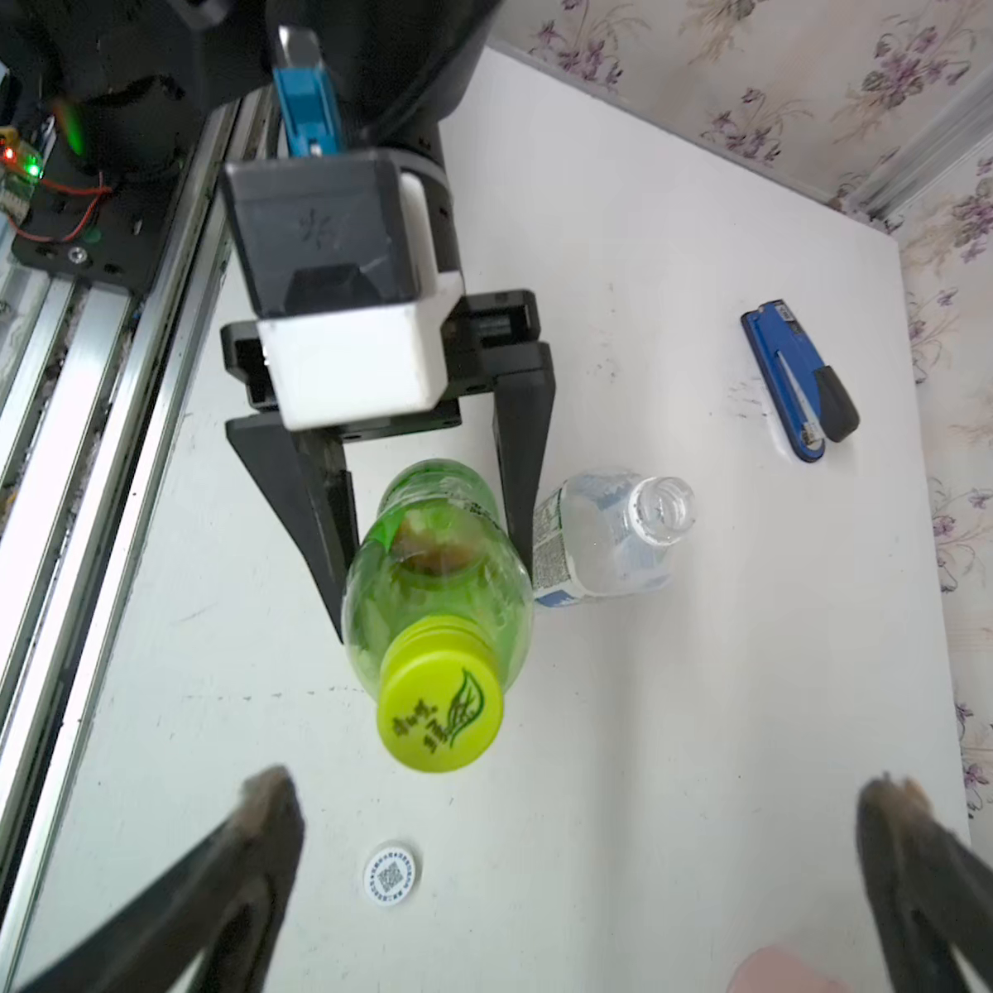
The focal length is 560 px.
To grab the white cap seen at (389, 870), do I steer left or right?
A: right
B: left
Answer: B
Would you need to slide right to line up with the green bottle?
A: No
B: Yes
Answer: A
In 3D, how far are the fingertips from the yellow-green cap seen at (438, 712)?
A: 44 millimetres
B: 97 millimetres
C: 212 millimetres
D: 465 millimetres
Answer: A
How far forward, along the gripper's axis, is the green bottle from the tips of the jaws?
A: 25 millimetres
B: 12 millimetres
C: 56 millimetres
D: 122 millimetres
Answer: C
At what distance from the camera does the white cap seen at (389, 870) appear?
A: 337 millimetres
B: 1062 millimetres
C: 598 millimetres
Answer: A
